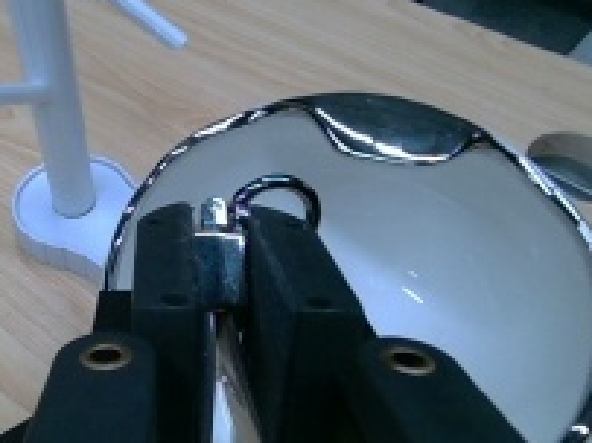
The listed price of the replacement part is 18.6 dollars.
Let me know whether point (33,13) is farther from the camera than 42 centimetres.
Nope.
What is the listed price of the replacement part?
The listed price of the replacement part is 18.6 dollars.
Need depth of the white peg stand seen at (36,65) from the camera. Use cm. No need to be exact. Write numbers in words.
Twenty-one centimetres.
The white bowl seen at (488,252) is how far from the camera (cm)? No need to be exact. Write numbers in words.
Twenty-one centimetres.
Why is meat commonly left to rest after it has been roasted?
Resting allows the meat to retain more of its juices when it is carved.
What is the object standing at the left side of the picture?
A white stand with pegs
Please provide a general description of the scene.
A black gripper holds a shiny metal object above a pale, round, bowl-like item with a reflective rim. A white stand is positioned to the left, and the items rest on a surface with a light wood-grain finish.
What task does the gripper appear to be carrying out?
Holding a metal object
